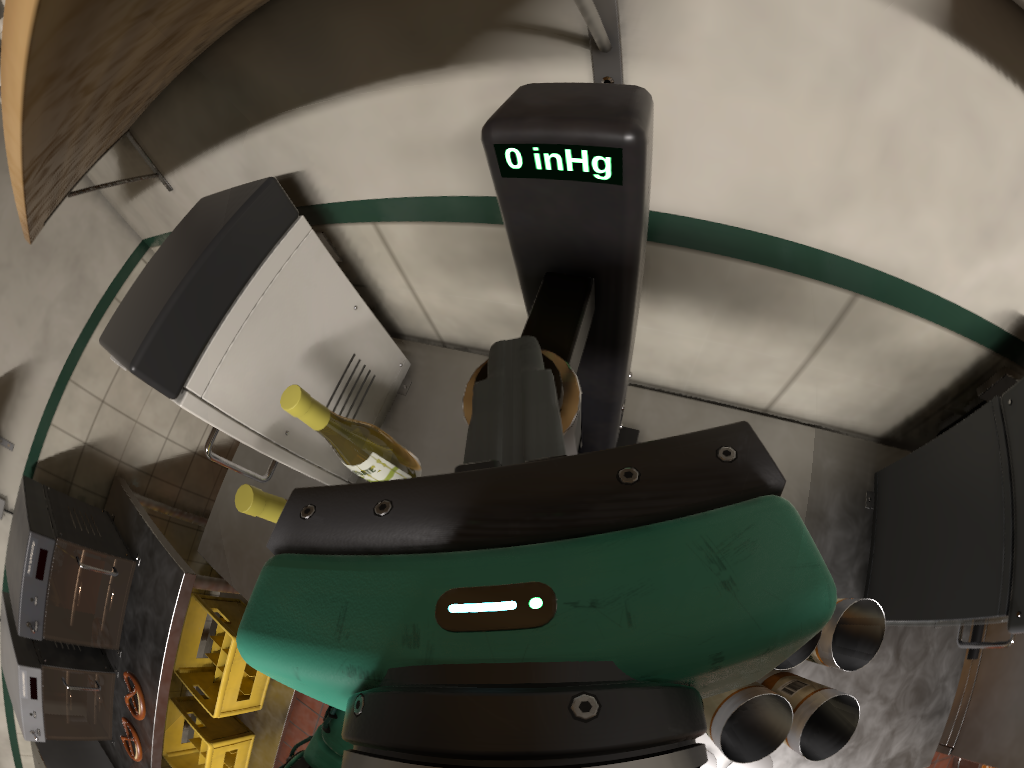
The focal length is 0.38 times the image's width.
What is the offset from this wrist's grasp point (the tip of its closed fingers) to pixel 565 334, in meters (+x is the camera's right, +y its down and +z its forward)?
(0.026, -0.015, 0.036)

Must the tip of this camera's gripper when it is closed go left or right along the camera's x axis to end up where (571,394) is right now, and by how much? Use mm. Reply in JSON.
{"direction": "right", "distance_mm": 24}

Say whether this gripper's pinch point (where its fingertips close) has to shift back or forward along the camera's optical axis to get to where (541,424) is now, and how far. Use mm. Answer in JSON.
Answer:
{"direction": "back", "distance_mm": 56}

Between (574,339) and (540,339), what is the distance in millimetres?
18

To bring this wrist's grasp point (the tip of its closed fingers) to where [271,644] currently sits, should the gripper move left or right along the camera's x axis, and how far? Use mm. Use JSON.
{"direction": "left", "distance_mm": 46}

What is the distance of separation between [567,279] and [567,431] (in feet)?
0.32

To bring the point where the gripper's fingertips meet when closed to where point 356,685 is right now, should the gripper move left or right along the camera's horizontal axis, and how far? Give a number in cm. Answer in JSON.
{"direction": "left", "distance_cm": 2.7}

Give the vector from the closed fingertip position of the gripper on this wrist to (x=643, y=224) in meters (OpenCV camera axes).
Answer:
(0.066, -0.073, 0.019)

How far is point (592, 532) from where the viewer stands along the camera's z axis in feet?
0.21

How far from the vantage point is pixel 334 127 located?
33.7 cm

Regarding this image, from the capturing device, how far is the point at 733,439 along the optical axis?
7.0cm

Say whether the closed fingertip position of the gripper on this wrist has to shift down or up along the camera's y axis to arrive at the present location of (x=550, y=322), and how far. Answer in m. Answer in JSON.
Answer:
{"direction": "up", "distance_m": 0.022}

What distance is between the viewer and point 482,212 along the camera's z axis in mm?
407

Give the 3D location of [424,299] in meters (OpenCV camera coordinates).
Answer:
(-0.144, -0.139, 0.616)

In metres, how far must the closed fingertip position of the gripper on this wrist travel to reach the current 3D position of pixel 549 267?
0.09

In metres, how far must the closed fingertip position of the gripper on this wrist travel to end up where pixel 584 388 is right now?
0.20

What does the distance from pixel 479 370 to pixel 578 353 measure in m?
0.06

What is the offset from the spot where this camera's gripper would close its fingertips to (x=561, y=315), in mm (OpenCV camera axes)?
(25, -26, 42)

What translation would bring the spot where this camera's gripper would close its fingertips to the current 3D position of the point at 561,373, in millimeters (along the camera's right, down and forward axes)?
(21, 6, 14)

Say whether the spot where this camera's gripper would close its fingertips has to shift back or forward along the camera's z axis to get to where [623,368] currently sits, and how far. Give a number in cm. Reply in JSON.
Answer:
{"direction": "forward", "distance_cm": 13.9}
